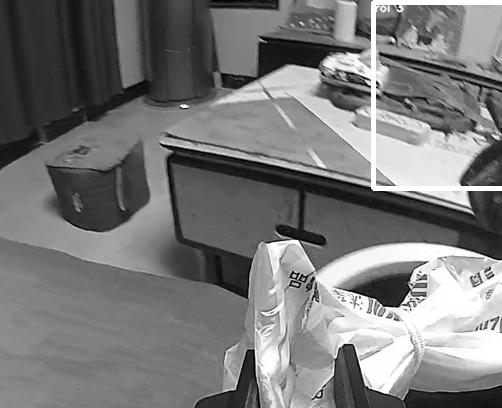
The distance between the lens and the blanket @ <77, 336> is 8.3 inches.
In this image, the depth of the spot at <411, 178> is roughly 27.1 inches.
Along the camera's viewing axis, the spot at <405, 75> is 40.4 inches out.
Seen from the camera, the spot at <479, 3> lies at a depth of 65.1 inches.
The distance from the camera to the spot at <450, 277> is 6.3 inches.
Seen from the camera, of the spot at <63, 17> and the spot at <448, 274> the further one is the spot at <63, 17>.
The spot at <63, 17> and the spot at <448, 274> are 86.2 inches apart.
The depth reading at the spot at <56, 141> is 79.2 inches.
